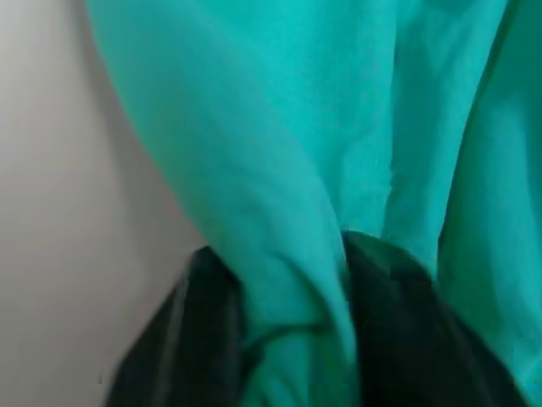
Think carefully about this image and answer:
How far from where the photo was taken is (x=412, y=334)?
0.202ft

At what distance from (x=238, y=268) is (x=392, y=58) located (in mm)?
59

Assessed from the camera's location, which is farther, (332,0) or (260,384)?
(332,0)

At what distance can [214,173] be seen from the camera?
0.07 metres

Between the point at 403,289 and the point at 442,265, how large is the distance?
0.04 m

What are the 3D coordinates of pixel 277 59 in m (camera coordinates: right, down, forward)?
(0.001, -0.027, 0.094)

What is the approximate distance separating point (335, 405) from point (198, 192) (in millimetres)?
35

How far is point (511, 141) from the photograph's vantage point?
0.11 meters

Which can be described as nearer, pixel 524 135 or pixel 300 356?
pixel 300 356

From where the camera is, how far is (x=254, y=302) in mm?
70

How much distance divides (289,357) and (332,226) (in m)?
0.02

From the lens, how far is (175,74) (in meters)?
0.08

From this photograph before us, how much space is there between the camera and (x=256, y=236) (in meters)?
0.07

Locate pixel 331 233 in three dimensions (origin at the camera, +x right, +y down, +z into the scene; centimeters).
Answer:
(0.9, 0.4, 7.5)

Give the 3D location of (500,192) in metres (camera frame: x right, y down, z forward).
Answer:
(0.048, -0.002, 0.105)

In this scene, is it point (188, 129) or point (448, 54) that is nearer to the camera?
point (188, 129)

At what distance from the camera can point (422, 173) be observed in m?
0.10

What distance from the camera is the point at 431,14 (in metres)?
0.11

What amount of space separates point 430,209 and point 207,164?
49 millimetres

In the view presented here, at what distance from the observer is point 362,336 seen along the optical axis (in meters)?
0.07
